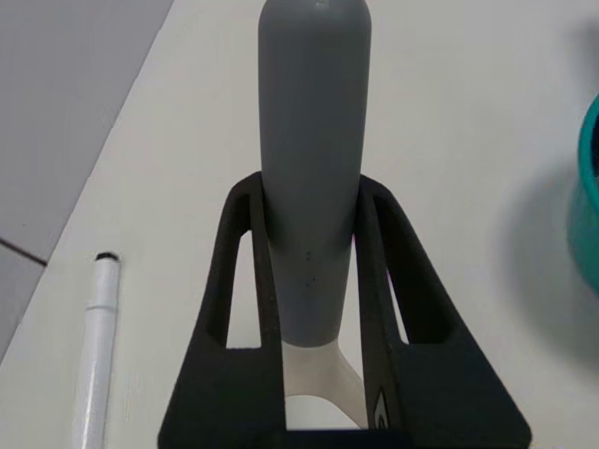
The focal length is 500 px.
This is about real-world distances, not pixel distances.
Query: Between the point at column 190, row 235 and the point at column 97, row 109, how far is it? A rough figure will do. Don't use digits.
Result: five inches
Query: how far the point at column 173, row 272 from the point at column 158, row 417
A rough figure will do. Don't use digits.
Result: three inches
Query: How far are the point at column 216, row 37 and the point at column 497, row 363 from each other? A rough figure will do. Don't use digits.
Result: twelve inches
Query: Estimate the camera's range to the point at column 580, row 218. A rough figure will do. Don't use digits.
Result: eight inches
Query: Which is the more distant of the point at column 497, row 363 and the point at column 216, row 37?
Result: the point at column 216, row 37
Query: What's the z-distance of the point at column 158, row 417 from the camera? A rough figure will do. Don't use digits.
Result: ten inches
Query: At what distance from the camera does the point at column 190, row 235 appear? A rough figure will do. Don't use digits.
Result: twelve inches
